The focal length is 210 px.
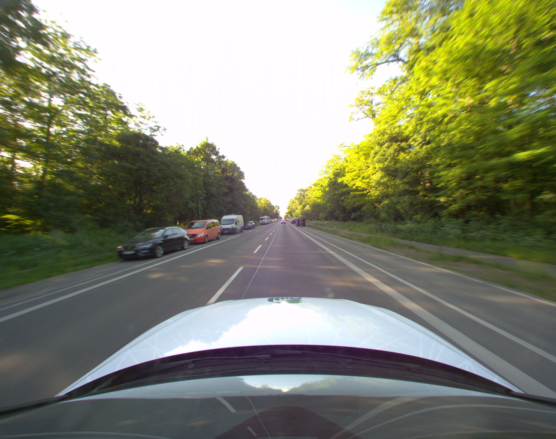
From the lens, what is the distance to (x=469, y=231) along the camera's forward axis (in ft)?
35.0

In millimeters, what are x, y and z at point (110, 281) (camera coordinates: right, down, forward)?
(-4899, 1778, 5930)

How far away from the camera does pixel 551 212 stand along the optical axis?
8.19 metres

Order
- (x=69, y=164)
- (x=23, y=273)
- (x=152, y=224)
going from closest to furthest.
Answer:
1. (x=23, y=273)
2. (x=69, y=164)
3. (x=152, y=224)

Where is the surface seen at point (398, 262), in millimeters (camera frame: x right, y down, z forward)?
(4052, 1518, 7262)

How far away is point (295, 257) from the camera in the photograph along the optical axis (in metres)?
8.30

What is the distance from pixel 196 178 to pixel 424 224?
27.6 metres

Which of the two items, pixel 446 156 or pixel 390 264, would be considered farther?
pixel 446 156

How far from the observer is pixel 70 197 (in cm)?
1454

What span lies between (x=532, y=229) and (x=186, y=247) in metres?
17.7

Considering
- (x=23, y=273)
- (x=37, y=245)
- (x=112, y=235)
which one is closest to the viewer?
(x=23, y=273)

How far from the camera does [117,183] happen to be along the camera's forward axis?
654 inches

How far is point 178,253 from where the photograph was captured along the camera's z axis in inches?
425

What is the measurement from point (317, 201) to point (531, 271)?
2064 inches

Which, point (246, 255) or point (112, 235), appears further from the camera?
point (112, 235)

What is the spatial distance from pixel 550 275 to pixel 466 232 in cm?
586

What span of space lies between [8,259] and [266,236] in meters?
14.5

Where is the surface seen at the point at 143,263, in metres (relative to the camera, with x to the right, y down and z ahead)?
(-5.64, 1.82, 8.49)

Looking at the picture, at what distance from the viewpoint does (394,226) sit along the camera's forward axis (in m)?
16.8

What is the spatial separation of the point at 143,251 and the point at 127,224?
35.3 ft

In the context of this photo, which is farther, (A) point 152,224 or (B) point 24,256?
(A) point 152,224

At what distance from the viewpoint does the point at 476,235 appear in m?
10.5

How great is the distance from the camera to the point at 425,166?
15.9 metres
